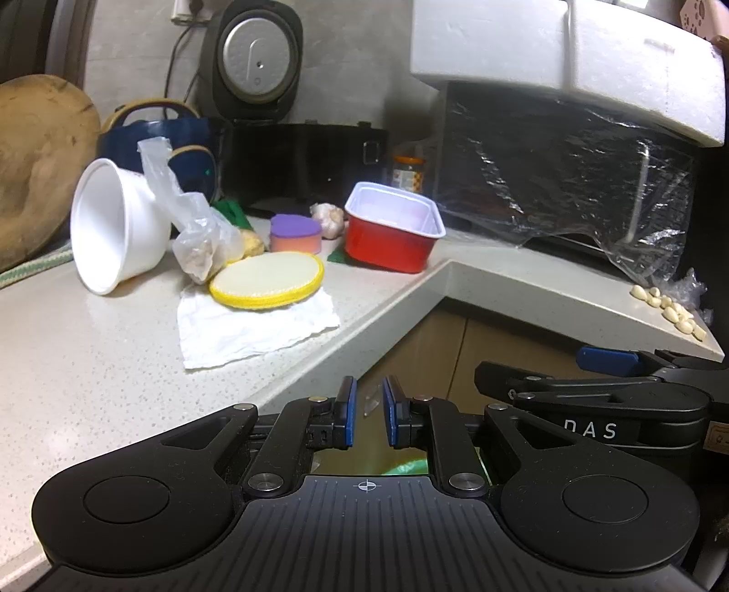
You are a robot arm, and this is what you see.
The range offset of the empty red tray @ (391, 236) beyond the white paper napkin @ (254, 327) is 10.6 centimeters.
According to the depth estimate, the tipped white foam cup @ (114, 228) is 32.8 centimeters from the camera.
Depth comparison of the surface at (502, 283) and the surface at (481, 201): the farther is the surface at (481, 201).
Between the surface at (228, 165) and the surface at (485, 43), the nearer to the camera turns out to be the surface at (485, 43).
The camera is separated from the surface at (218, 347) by 24.3 centimeters.
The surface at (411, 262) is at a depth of 39.6 centimeters.
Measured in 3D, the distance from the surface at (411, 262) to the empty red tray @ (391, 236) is 4.1 centimeters.
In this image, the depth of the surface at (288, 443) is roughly 7.8 centimeters.
